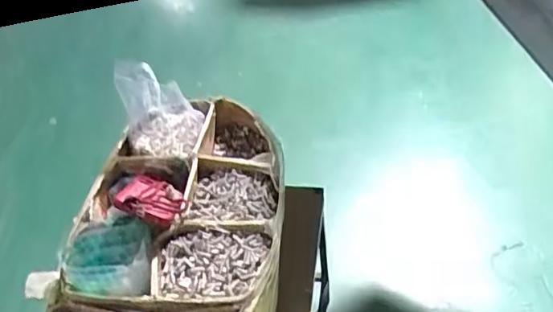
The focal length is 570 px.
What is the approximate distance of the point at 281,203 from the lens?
2.783 ft

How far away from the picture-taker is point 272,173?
0.86 metres

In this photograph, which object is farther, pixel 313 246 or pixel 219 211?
pixel 313 246

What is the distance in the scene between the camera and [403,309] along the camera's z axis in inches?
46.10

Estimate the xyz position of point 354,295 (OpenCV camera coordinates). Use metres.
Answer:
(0.165, 0.297, 1.218)

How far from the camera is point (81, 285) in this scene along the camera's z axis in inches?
29.50

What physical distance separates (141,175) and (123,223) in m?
0.13

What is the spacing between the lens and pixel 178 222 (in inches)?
31.87

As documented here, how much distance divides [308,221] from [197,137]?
0.27m

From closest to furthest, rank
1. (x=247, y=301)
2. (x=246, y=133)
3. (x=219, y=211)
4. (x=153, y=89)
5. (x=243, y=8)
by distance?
(x=247, y=301) → (x=219, y=211) → (x=153, y=89) → (x=246, y=133) → (x=243, y=8)

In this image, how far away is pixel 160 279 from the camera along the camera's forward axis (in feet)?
2.49

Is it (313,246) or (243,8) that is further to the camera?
(243,8)

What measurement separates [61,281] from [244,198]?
0.904 feet

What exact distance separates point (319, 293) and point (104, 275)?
0.55m

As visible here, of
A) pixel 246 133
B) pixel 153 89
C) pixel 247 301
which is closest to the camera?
pixel 247 301

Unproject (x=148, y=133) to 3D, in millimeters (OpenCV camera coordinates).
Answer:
(-211, -38, 942)

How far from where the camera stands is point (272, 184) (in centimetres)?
85.8

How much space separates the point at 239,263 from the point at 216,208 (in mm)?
104

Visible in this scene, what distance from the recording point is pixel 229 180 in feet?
2.83

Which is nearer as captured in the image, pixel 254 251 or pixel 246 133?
pixel 254 251

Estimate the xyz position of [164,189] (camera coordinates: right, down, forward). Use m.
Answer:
(-0.164, 0.049, 0.835)

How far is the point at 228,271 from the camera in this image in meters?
0.75

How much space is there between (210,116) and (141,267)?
314mm
